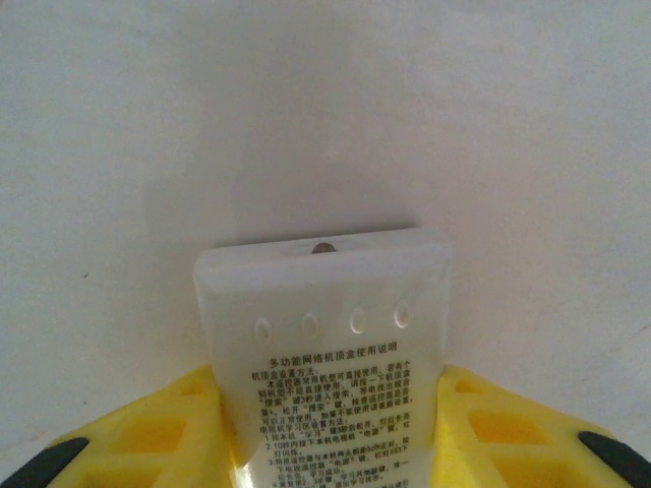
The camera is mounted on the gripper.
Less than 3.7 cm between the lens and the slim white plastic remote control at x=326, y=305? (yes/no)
no

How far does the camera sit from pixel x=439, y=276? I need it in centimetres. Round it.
7

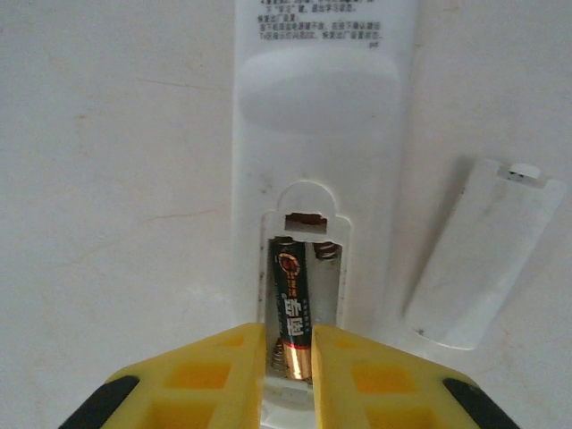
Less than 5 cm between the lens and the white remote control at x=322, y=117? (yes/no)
no

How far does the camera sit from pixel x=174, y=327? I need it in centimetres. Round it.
14

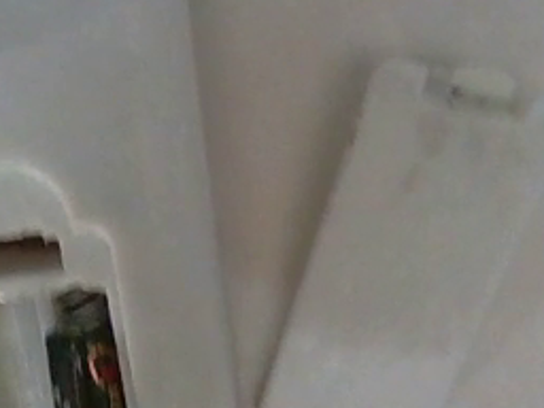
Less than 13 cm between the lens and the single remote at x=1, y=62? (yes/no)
yes

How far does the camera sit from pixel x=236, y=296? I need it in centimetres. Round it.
12

